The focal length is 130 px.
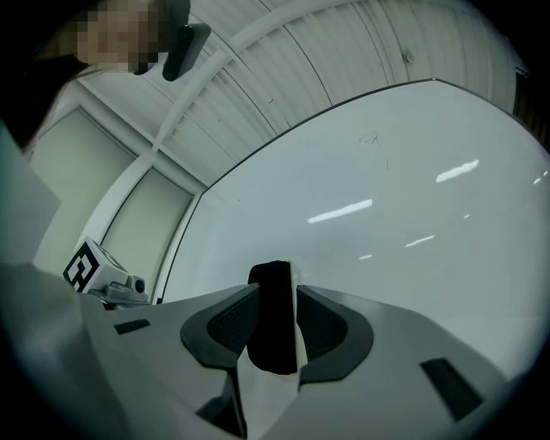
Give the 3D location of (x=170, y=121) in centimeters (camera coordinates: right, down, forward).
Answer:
(-136.7, -127.1, 115.9)

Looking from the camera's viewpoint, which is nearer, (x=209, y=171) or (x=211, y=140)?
(x=211, y=140)

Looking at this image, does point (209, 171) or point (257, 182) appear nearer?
point (257, 182)

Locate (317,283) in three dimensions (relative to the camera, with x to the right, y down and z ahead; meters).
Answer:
(0.044, 0.067, 0.126)

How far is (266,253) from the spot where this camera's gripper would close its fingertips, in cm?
8.3

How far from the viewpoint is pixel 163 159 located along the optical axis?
1.452 meters

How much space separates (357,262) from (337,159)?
0.599 ft

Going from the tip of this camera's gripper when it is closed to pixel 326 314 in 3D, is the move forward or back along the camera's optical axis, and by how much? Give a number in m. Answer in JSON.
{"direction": "back", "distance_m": 0.047}

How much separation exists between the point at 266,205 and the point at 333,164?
0.482 ft

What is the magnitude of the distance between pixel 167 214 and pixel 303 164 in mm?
2063

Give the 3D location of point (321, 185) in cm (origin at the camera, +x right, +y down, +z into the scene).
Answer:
(7.4, -5.6, 20.0)

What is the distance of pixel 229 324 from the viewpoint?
0.059 meters

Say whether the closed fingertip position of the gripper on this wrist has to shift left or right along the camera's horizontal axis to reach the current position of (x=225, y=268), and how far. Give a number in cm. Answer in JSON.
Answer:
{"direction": "left", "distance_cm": 8.7}

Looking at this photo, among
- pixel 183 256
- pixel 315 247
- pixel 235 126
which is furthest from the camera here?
pixel 235 126

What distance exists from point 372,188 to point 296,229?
0.118 meters

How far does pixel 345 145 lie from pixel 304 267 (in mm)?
239

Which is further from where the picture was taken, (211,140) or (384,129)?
(211,140)

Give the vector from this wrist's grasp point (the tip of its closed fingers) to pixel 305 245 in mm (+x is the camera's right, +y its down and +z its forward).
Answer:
(44, -20, 53)

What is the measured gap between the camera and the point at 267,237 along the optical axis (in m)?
0.205

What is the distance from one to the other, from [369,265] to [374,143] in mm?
209

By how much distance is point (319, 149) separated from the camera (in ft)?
0.852

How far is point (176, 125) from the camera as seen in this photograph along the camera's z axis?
4.122 ft

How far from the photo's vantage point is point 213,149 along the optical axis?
1590 mm

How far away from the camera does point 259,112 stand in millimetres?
1238

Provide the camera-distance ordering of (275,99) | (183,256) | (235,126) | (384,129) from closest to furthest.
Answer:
(384,129)
(183,256)
(275,99)
(235,126)

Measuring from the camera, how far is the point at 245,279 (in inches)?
7.24

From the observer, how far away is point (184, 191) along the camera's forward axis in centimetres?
182.6
